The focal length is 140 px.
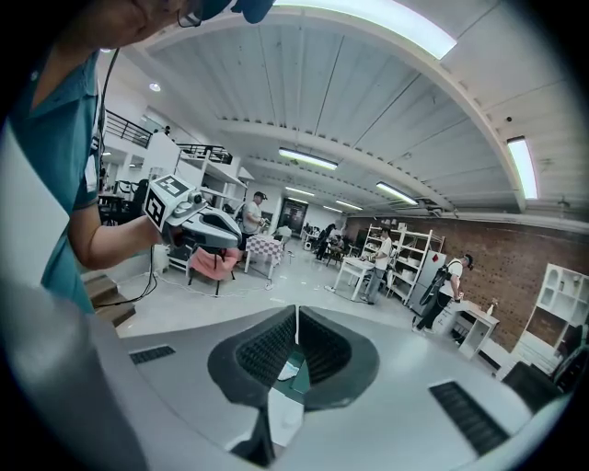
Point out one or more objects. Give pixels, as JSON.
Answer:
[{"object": "green box", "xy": [296, 363]}]

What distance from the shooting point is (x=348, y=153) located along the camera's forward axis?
3246mm

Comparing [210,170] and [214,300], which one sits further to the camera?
[210,170]

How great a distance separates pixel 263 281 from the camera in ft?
12.208

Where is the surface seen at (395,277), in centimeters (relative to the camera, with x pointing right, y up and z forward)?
(451.7, -172.9, 537.8)

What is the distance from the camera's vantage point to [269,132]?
3123 mm

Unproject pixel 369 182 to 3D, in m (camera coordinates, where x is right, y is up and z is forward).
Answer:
(3.123, 2.383, 5.209)

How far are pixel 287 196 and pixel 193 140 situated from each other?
9.617m

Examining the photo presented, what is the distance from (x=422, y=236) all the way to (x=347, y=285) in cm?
384.1

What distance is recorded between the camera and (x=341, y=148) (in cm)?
322.1

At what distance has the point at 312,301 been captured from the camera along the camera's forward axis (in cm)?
331.7

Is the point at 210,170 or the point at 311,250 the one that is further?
the point at 311,250

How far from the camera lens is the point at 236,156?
16.770 ft

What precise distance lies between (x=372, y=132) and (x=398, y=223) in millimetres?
5644

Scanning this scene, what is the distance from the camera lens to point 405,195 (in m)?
3.765

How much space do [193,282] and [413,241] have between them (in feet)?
27.271

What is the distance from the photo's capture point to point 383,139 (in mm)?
2420

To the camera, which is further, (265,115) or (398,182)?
(398,182)
